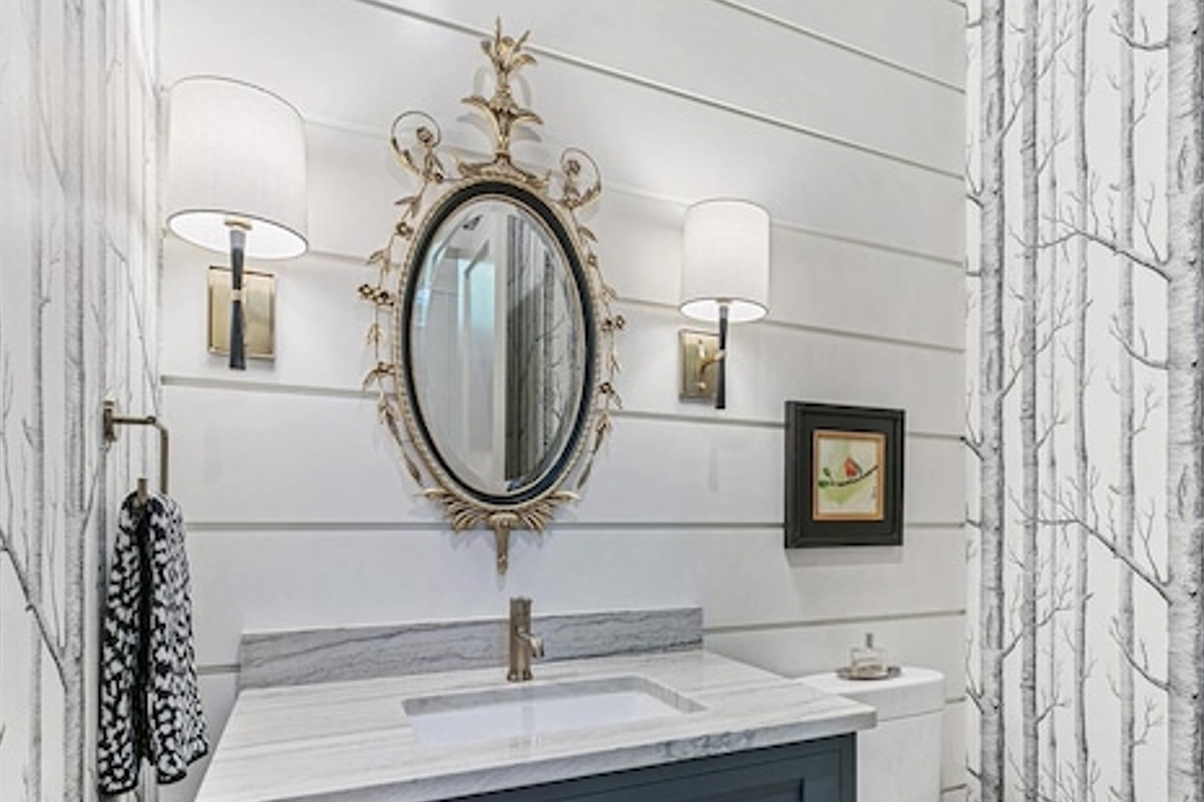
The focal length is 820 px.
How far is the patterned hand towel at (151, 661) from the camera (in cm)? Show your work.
Edges: (134, 491), (132, 790)
True size ≈ 34.6 cm
Apparent size = √((134 − 132)² + (790 − 491)²) = 299 px
Distance = focal length × true size ÷ apparent size = 820 × 34.6 ÷ 299 = 94.9 cm
